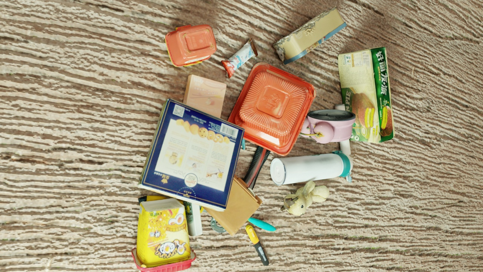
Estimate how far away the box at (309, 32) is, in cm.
84.0
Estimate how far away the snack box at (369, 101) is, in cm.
91.2
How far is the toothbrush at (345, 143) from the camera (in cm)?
95.0
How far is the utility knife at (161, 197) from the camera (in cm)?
76.4
